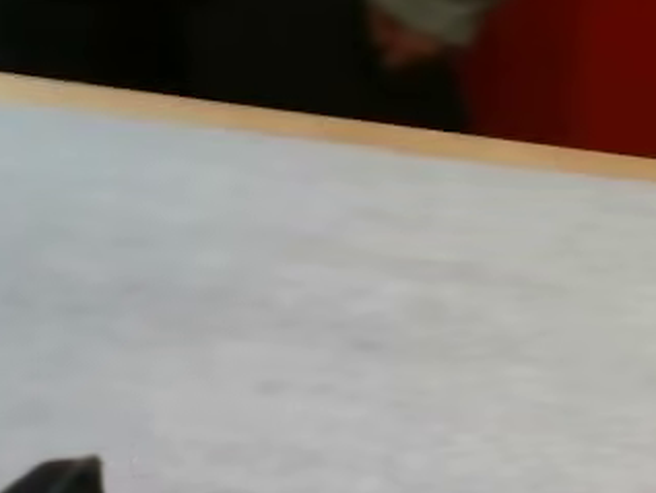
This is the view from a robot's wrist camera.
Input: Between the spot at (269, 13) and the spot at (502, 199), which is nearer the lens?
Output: The spot at (502, 199) is nearer.
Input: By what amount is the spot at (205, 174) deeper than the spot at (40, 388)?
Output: Estimated 15.7 cm.
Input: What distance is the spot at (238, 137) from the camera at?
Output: 79.3 cm, roughly.
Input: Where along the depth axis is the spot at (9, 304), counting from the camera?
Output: Somewhere near 64.3 cm.
